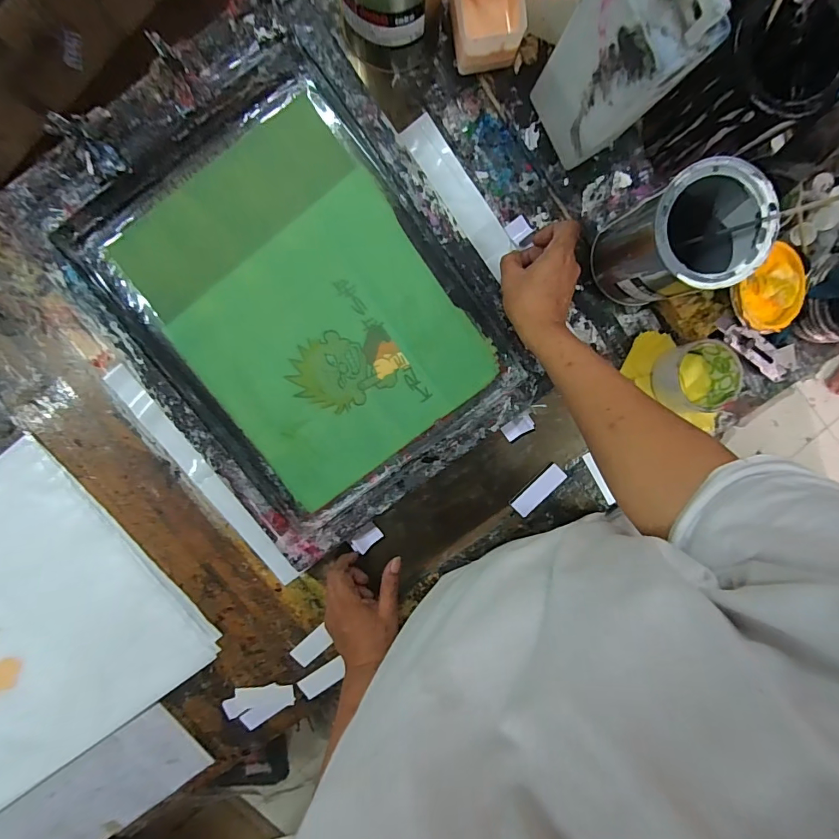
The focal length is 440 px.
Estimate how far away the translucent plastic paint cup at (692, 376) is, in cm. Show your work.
Edges: (651, 376), (743, 376)
Physical span: about 11.3 cm
Apparent span = 743 - 651 = 92 px
Depth = focal length * physical span / apparent span = 440 * 11.3 / 92 = 54.0 cm
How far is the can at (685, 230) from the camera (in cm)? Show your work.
Edges: (607, 298), (770, 181)
Physical span: about 20.9 cm
Apparent span = sqrt((770 - 607)^2 + (298 - 181)^2) = 201 px
Depth = focal length * physical span / apparent span = 440 * 20.9 / 201 = 45.8 cm
